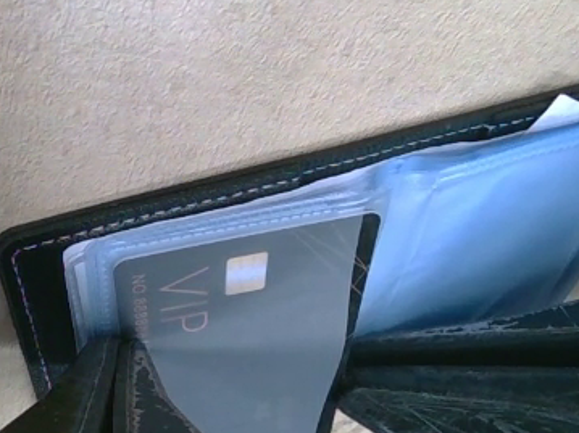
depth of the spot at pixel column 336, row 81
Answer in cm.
around 12.8 cm
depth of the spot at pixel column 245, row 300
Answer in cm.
around 14.8 cm
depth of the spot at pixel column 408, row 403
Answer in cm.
around 17.0 cm
